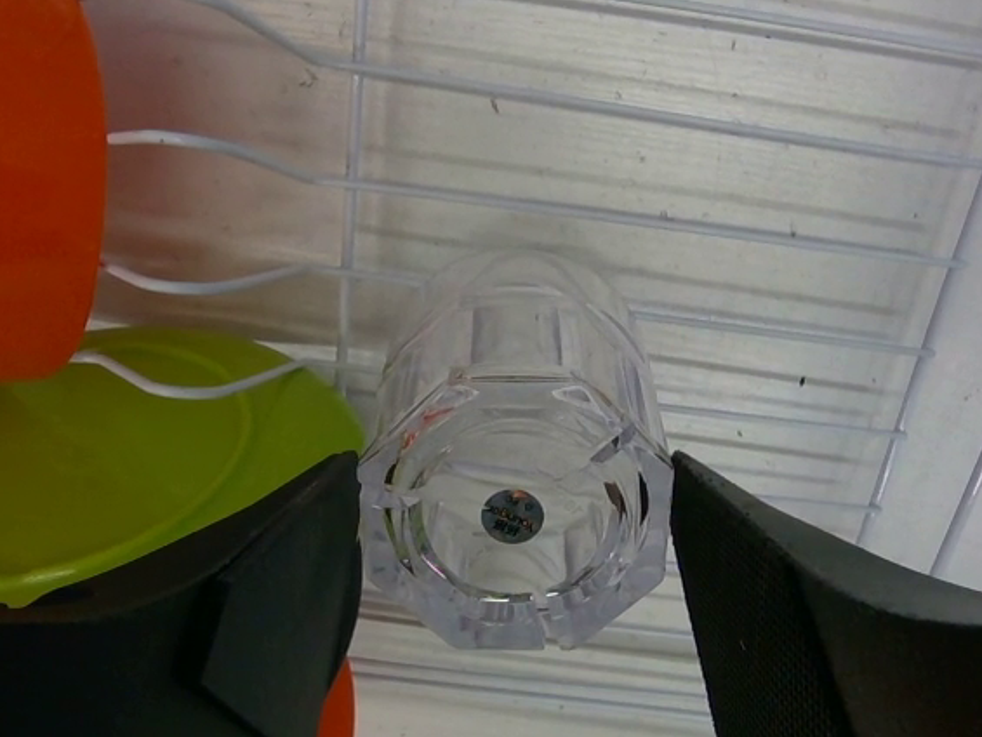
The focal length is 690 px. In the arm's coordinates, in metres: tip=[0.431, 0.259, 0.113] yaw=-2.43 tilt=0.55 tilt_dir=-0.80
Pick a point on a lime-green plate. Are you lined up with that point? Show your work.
Lime-green plate: pixel (77, 471)
Going straight down, the gripper lands at: (508, 444)
Error right in the image: about -0.107 m
Error up in the image: about -0.014 m
Image right, in the arm's axes = (cos(yaw), sin(yaw)) = (cos(-2.43), sin(-2.43)) = (-0.757, -0.653)
Image up, in the arm's axes = (-sin(yaw), cos(yaw)) = (0.653, -0.757)
Move = error right * image right + error up * image up = -0.107 * (-0.757, -0.653) + (-0.014) * (0.653, -0.757) = (0.072, 0.080) m
Target = tip + move = (0.431, 0.259) + (0.072, 0.080) = (0.503, 0.339) m
Length of the move = sqrt(0.072^2 + 0.080^2) = 0.108 m
Lined up (within 0.02 m)? 0.108 >= 0.02, so no
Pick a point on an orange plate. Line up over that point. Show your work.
Orange plate: pixel (23, 94)
Going straight down, the gripper lands at: (508, 444)
Error right in the image: about -0.098 m
Error up in the image: about 0.072 m
Image right, in the arm's axes = (cos(yaw), sin(yaw)) = (cos(-2.43), sin(-2.43)) = (-0.757, -0.653)
Image up, in the arm's axes = (-sin(yaw), cos(yaw)) = (0.653, -0.757)
Move = error right * image right + error up * image up = -0.098 * (-0.757, -0.653) + 0.072 * (0.653, -0.757) = (0.121, 0.009) m
Target = tip + move = (0.431, 0.259) + (0.121, 0.009) = (0.552, 0.268) m
Length of the move = sqrt(0.121^2 + 0.009^2) = 0.121 m
Lined up already (within 0.02 m)? 0.121 >= 0.02, so no
